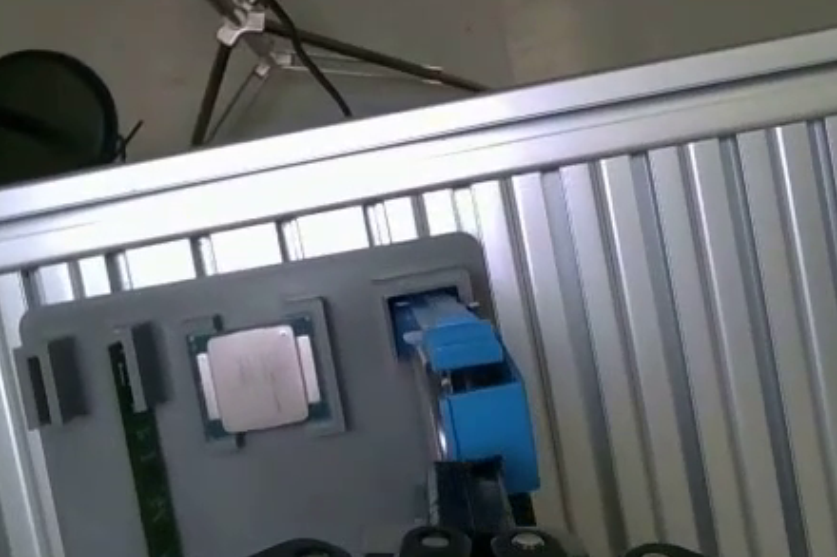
Determine whether the square silver processor chip is narrower than 22 millimeters.

no

please estimate depth for the square silver processor chip
Answer in mm. Tell me briefly.

Around 321 millimeters.

